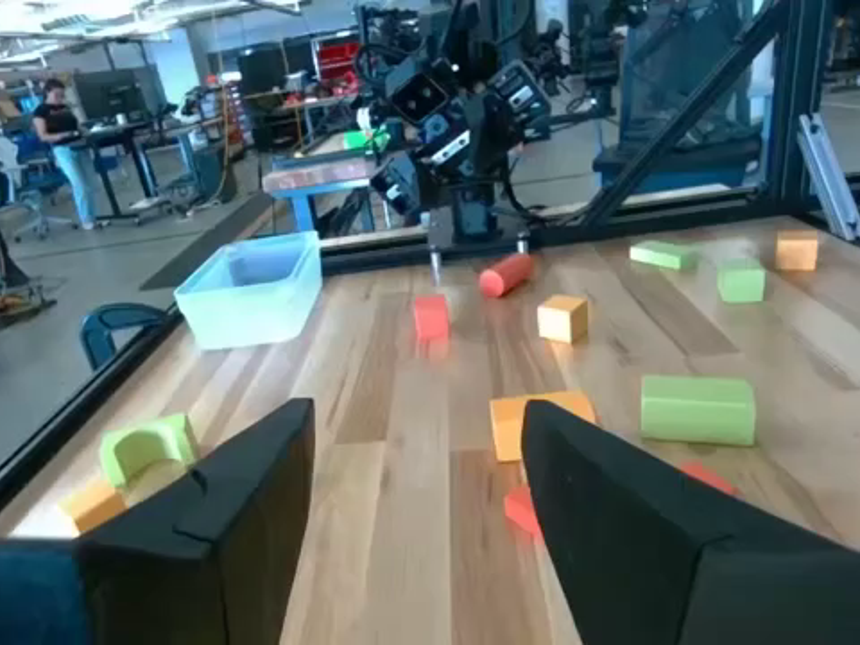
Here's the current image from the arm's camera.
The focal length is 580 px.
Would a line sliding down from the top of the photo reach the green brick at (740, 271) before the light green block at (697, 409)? yes
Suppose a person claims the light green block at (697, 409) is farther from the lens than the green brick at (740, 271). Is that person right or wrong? wrong
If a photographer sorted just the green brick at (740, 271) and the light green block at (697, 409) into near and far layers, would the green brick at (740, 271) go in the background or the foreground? the background
